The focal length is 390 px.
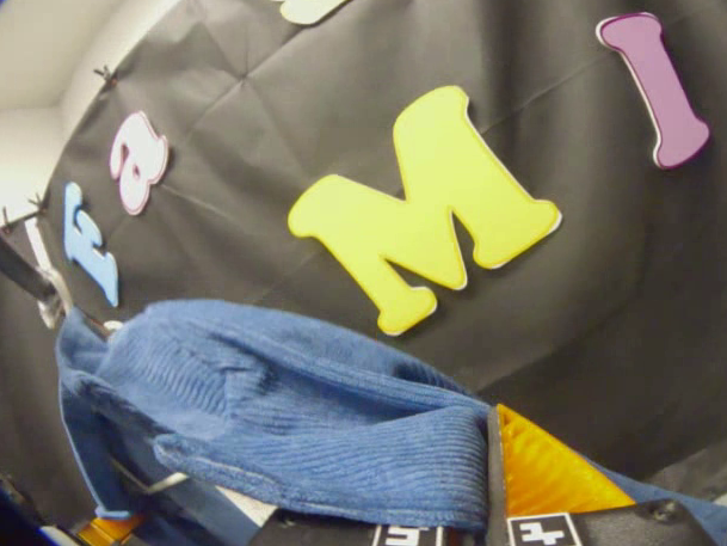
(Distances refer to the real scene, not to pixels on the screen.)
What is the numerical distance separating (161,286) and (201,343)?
0.711 metres

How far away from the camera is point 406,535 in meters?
0.066

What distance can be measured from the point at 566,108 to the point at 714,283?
0.446 m

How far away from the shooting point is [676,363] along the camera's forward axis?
1.690 feet

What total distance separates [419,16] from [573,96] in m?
0.295

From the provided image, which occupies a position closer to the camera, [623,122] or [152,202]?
[623,122]

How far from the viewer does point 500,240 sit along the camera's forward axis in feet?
1.714

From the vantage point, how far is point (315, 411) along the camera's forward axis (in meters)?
0.146

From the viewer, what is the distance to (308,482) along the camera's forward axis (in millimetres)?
92

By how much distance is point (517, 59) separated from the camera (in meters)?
0.456

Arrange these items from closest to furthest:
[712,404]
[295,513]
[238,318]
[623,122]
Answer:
[295,513] → [238,318] → [623,122] → [712,404]

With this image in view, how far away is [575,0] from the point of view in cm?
39.4

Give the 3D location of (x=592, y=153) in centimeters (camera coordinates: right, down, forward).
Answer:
(32.4, -20.2, 45.6)

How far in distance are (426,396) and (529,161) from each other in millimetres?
471

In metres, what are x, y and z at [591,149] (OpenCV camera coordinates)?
(0.322, -0.208, 0.455)

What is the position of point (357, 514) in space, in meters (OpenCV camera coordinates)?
(-0.007, 0.066, 0.077)

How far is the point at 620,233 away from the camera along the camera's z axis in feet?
1.558

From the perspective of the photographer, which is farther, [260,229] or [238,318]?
[260,229]

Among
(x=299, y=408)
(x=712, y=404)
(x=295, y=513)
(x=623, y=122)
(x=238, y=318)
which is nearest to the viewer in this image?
(x=295, y=513)

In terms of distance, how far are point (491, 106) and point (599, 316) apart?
1.356ft

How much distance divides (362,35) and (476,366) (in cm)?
65.6

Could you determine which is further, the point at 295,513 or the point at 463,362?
the point at 463,362

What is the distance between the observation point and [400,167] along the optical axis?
540 millimetres
